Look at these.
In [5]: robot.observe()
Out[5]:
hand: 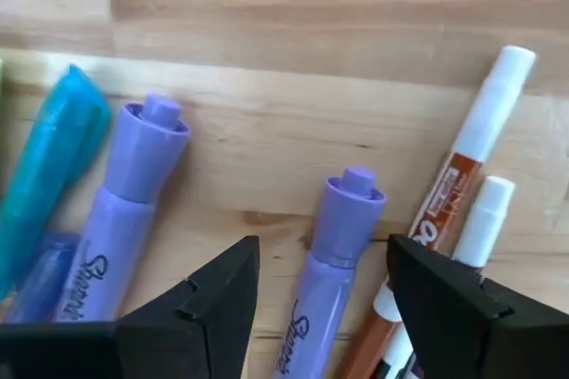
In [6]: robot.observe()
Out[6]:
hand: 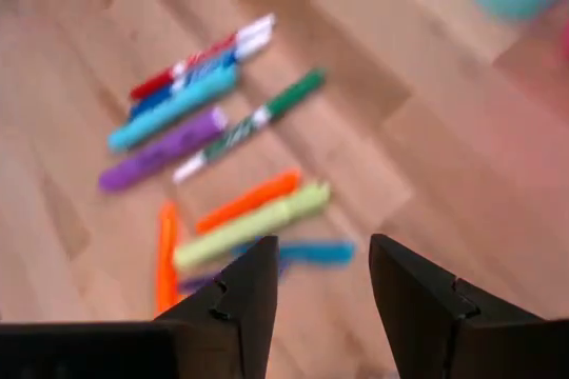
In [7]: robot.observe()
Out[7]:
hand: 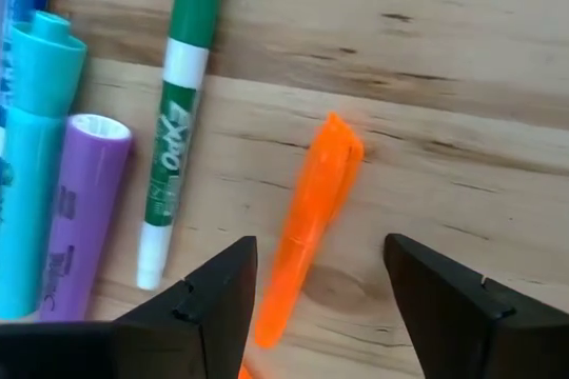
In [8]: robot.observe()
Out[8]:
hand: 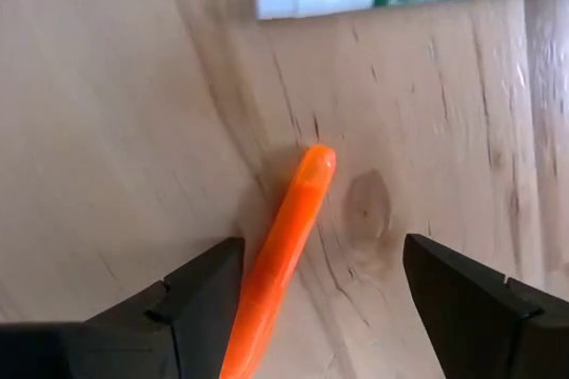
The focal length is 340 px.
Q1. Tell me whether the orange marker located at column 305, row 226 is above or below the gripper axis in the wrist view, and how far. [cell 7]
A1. 0.8 cm up.

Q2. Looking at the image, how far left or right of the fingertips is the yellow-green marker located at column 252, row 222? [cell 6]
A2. Should be 3.9 cm left.

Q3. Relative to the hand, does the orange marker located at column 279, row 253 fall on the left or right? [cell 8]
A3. That's left.

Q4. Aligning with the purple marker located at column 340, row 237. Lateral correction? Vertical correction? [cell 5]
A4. Shift it 0.4 cm right and 0.7 cm up.

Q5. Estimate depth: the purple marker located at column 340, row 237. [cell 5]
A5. That's 10.3 cm.

